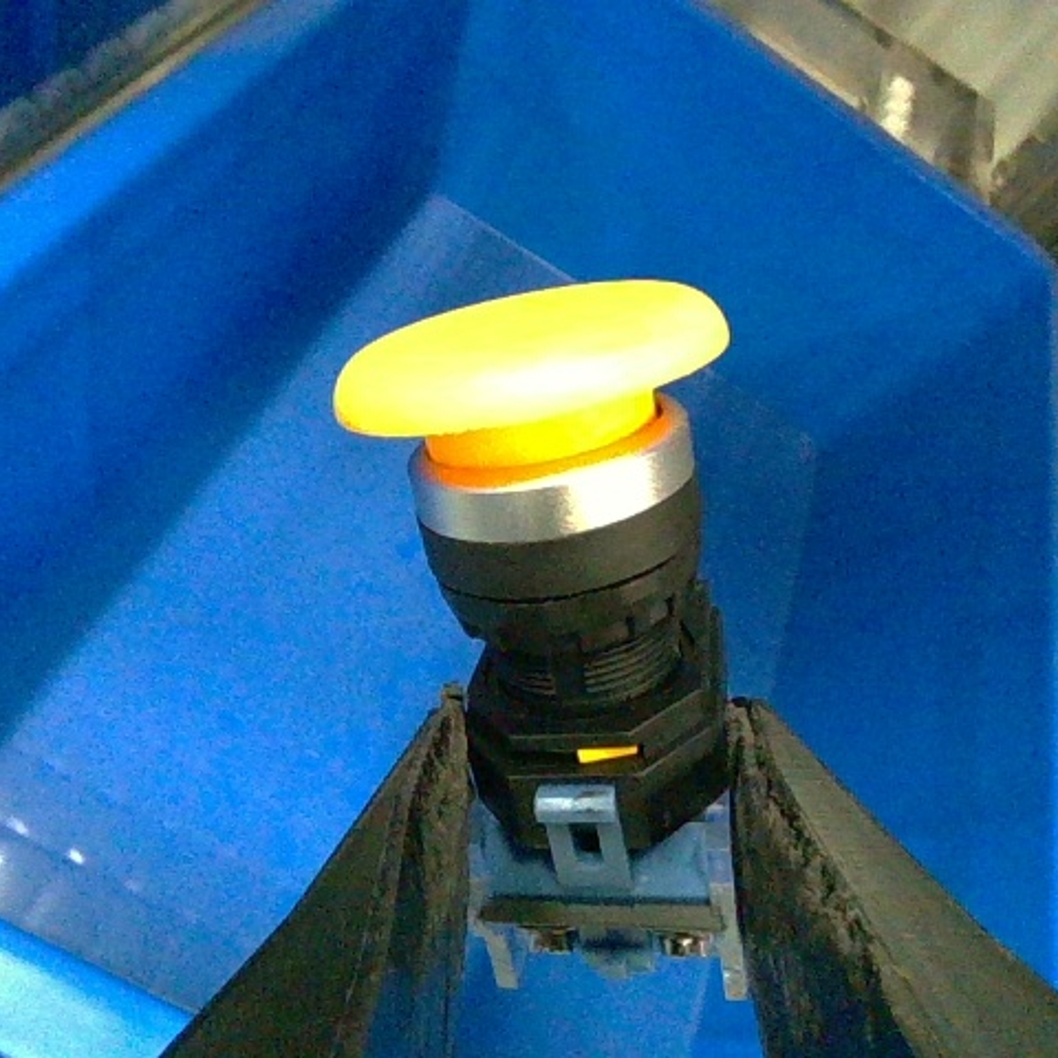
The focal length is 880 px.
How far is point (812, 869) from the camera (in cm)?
7.4
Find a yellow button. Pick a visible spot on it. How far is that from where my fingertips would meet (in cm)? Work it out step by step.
Where the fingertips would meet: at (598, 737), depth: about 10.0 cm
Yellow button: at (541, 375), depth: about 7.7 cm
Ahead = object depth - fingertip depth = 7.7 - 10.0 = -2.3 cm
Right of the fingertips: about -0.7 cm
Down from the fingertips: about -3.7 cm
Total distance = sqrt(ahead^2 + right^2 + down^2) = sqrt((-2.3)^2 + (-0.7)^2 + (-3.7)^2) = 4.4 cm
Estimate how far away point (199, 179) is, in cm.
25.4
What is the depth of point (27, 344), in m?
0.21
